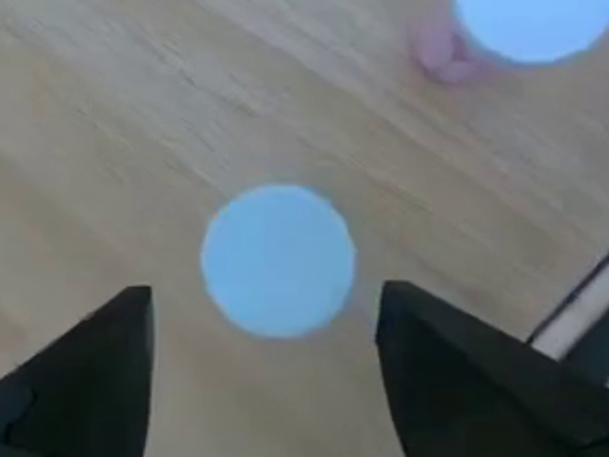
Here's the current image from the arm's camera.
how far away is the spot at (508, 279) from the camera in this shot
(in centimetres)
32.1
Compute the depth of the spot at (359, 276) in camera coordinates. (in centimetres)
32.2
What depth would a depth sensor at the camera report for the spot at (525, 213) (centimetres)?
31.7
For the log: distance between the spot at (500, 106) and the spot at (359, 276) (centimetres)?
9.8
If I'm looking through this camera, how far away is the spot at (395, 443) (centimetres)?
33.1
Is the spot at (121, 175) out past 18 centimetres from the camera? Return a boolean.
true
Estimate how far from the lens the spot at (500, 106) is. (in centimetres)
31.2
